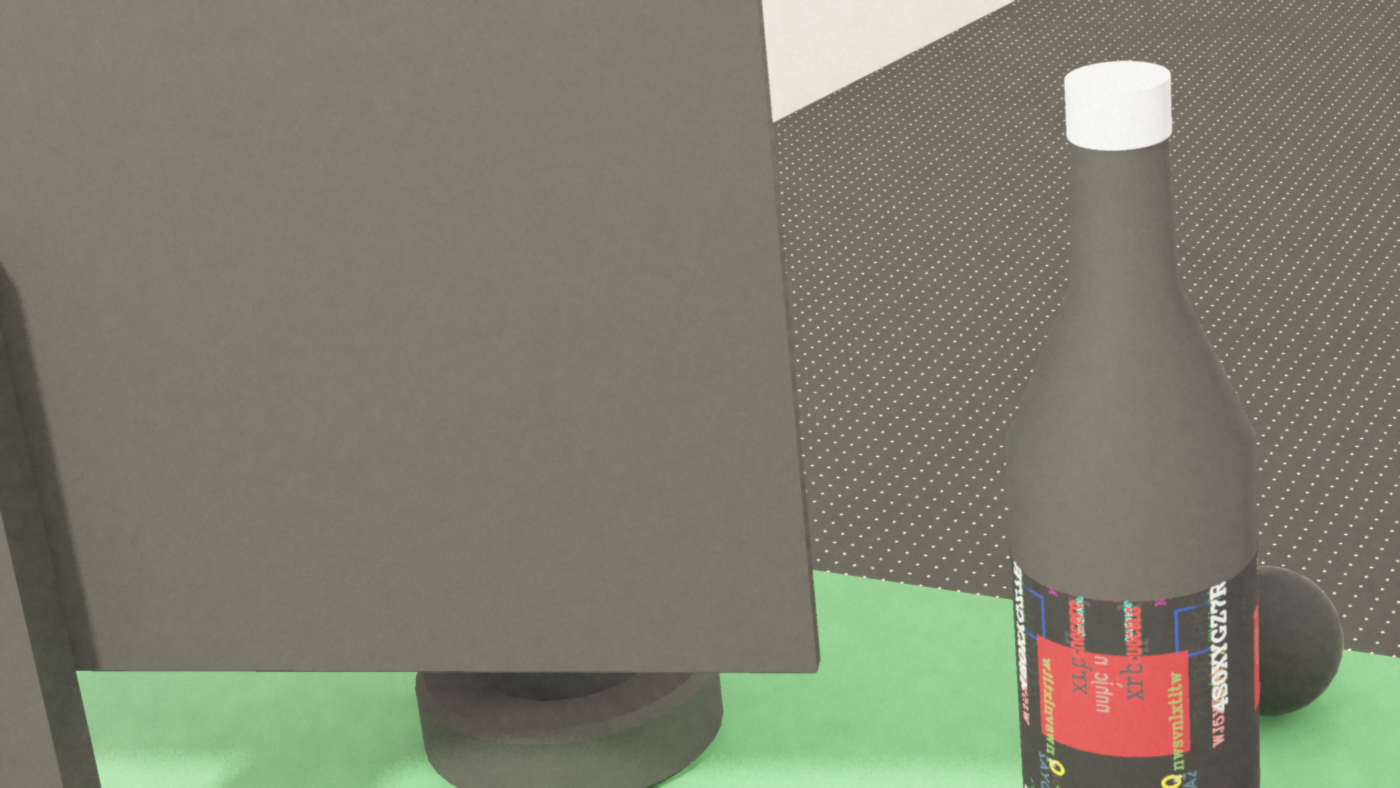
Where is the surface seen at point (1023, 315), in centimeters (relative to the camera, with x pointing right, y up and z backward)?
(48.4, 11.7, -386.7)

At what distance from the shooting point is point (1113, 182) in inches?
29.29

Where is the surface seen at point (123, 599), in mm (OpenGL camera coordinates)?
(-186, -66, -833)

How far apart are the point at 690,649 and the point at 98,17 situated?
10.26 inches

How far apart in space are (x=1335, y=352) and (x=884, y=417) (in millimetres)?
646

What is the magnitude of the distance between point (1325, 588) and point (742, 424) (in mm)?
2368

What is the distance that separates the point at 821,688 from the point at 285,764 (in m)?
0.216

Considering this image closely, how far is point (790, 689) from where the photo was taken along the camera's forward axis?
1.043 metres

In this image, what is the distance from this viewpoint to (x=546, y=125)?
0.741 meters

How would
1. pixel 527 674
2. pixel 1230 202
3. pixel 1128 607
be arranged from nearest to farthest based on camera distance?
pixel 1128 607 < pixel 527 674 < pixel 1230 202

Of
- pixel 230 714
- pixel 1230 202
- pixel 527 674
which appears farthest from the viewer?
pixel 1230 202

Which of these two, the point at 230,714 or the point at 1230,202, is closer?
the point at 230,714

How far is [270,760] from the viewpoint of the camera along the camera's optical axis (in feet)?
3.384

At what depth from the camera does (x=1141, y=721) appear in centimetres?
78.8

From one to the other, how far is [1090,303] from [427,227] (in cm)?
19.6

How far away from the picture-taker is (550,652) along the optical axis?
0.814m

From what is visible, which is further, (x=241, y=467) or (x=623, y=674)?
(x=623, y=674)

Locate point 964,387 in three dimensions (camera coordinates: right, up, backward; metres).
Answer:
(0.373, 0.009, -3.645)

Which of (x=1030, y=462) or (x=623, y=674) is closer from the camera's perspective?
(x=1030, y=462)

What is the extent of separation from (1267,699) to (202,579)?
40.0cm

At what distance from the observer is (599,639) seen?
809mm

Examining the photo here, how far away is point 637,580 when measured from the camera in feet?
2.616

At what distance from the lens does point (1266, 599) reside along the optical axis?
0.964 meters
